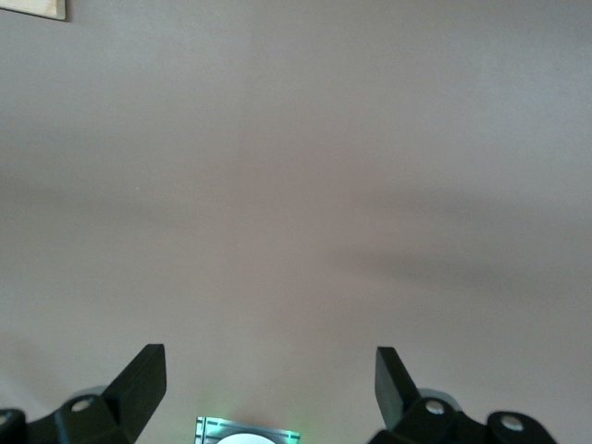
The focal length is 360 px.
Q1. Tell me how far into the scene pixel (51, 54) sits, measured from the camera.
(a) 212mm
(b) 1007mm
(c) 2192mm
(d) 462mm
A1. d

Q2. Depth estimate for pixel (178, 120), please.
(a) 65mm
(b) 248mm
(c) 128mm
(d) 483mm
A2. d

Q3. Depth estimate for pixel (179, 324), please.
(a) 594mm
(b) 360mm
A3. a

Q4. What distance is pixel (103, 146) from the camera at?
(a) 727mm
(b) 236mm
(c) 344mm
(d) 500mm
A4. d

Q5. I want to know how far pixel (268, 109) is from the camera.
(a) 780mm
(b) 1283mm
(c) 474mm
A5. c

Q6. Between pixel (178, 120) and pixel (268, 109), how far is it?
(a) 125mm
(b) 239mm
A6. a

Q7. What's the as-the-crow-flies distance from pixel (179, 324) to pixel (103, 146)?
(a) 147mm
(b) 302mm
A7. b

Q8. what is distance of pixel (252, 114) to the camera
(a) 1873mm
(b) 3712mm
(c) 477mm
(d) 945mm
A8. c

